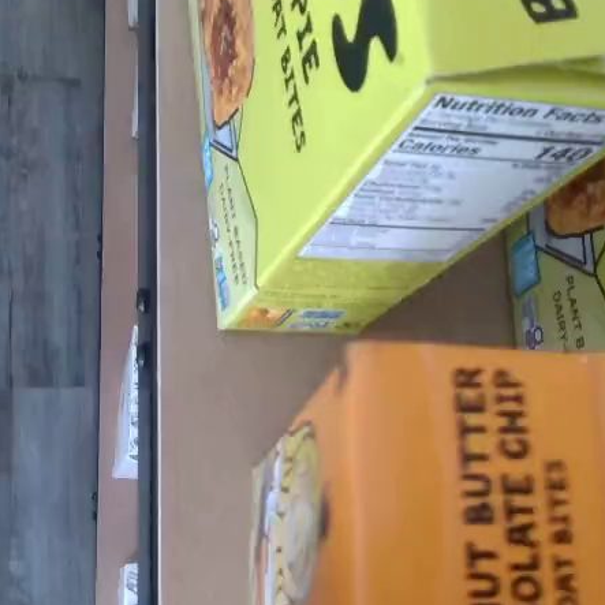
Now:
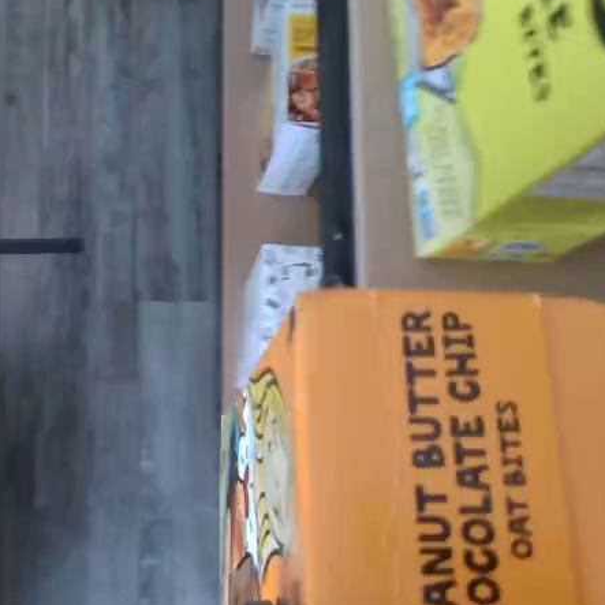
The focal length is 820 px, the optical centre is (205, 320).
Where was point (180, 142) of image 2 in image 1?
[61, 225]
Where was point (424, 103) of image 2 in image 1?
[217, 163]
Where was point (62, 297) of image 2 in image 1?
out of view
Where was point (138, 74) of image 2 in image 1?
[19, 156]
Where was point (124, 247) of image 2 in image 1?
out of view
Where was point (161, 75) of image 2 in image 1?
[43, 158]
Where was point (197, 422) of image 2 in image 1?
[73, 517]
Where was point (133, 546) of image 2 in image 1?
out of view
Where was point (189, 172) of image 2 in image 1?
[69, 255]
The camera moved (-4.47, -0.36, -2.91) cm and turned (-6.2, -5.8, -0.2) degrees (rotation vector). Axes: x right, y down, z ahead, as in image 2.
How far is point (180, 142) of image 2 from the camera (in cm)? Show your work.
In image 1: (61, 225)
Lens distortion: small
With the camera's turn undone = (61, 225) rotated by (6.2, 5.8, 0.2) degrees = (144, 135)
Disparity in x = 144 - 180 = -36 px
Pixels from centre = 144 - 205 = -61 px
Depth = (focal length × move right - pixels from centre × move ahead) / disparity = (820 × (-4.47) - (-61) × (-2.91)) / (-36) = (-3665.4 - 177.51) / (-36) = -3842.91 / (-36) = 106.7 cm
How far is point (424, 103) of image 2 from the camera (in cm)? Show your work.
In image 1: (217, 163)
Lens distortion: small
With the camera's turn undone = (217, 163) rotated by (6.2, 5.8, 0.2) degrees = (303, 67)
Disparity in x = 303 - 424 = -121 px
Pixels from centre = 303 - 205 = 98 px
Depth = (focal length × move right - pixels from centre × move ahead) / disparity = (820 × (-4.47) - 98 × (-2.91)) / (-121) = (-3665.4 - (-285.18)) / (-121) = -3380.22 / (-121) = 27.9 cm
